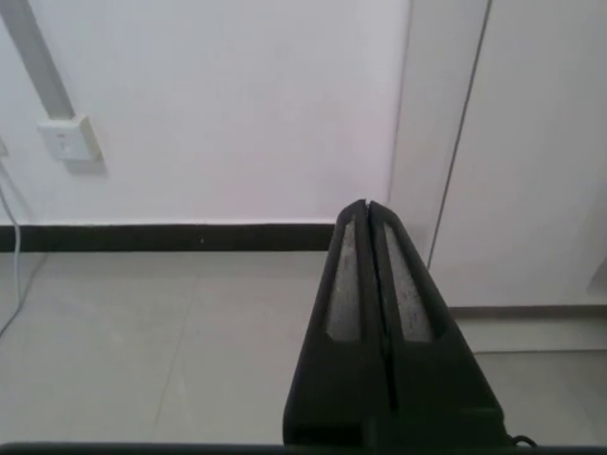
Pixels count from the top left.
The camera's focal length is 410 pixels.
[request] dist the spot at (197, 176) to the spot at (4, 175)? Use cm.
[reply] 37.7 centimeters
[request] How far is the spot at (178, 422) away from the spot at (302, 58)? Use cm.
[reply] 64.0 centimeters
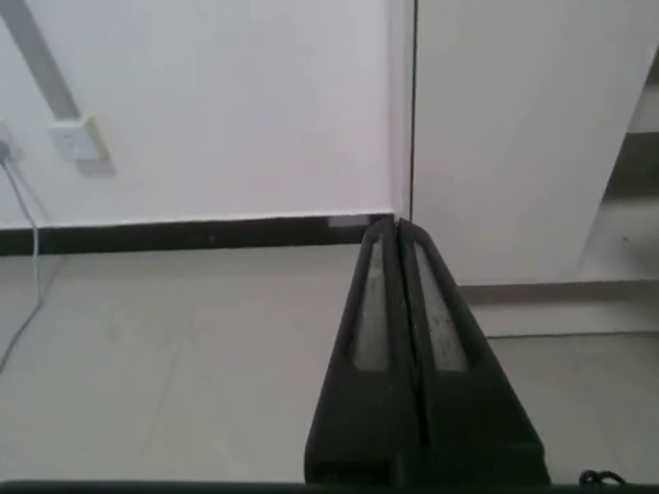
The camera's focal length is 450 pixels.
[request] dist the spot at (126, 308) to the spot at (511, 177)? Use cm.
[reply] 78.0 centimeters
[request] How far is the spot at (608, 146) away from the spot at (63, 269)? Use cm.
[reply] 108.6 centimeters
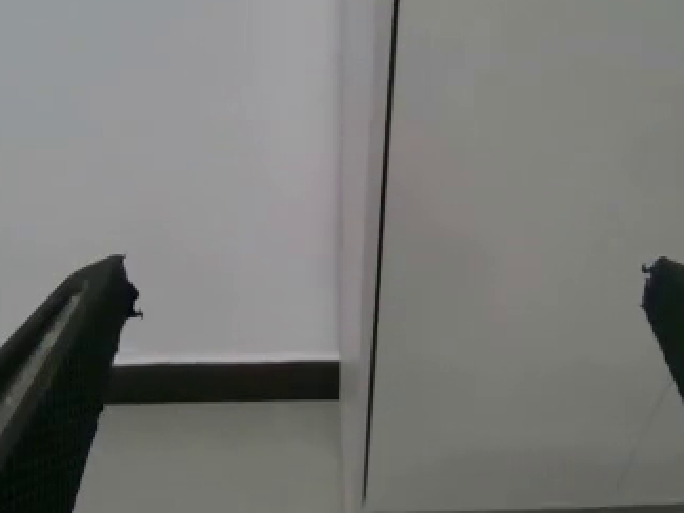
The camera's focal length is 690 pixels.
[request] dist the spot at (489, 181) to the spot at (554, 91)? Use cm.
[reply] 7.1 centimeters
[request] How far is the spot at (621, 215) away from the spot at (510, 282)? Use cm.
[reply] 9.3 centimeters
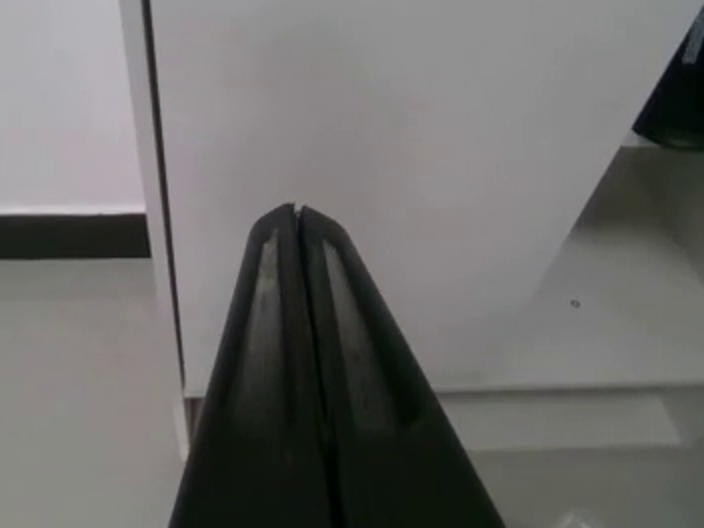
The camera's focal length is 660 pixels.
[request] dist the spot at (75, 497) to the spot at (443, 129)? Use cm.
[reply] 51.0 centimeters
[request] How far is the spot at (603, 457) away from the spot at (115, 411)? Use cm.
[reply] 53.3 centimeters
